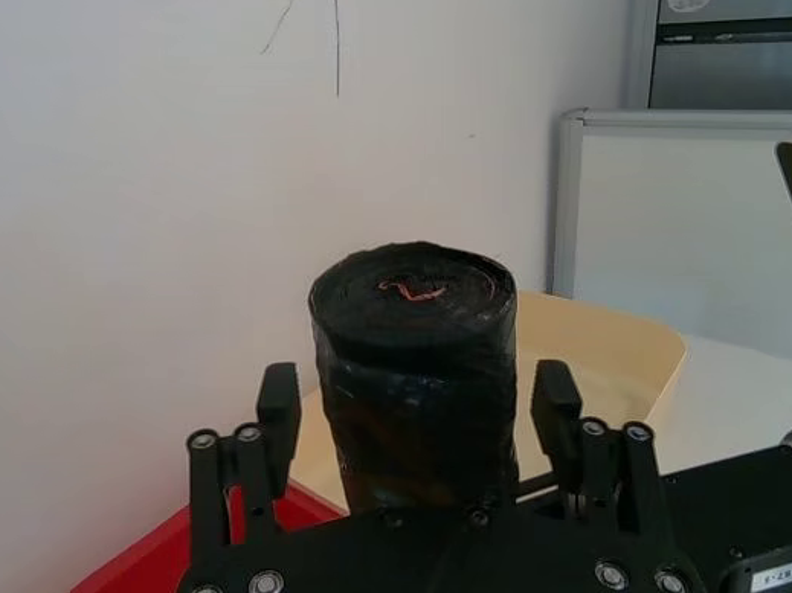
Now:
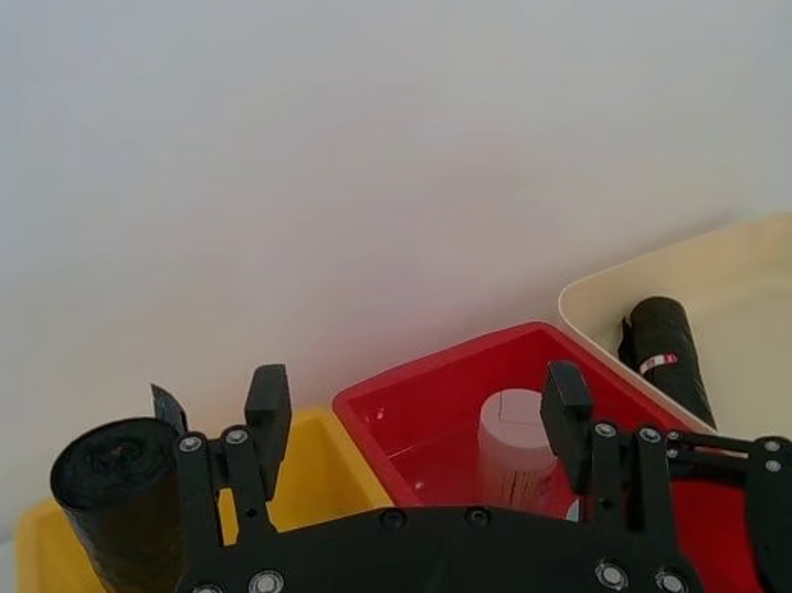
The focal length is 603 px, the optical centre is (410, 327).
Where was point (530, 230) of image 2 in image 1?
[219, 369]
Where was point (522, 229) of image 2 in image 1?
[210, 370]
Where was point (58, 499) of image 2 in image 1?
out of view
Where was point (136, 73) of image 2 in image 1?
out of view
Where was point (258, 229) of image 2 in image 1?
out of view
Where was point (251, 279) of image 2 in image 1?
out of view
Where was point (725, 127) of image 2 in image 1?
[391, 229]
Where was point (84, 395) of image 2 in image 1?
out of view
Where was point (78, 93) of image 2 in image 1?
out of view
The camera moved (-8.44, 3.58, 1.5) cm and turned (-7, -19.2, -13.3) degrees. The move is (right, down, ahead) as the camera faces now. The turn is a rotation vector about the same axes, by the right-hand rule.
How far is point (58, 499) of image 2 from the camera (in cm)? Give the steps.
In image 1: out of view, so can't triangulate
Depth by eye ≈ 21.0 cm
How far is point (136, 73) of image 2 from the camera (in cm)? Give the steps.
In image 1: out of view, so can't triangulate
Depth by eye ≈ 30.1 cm
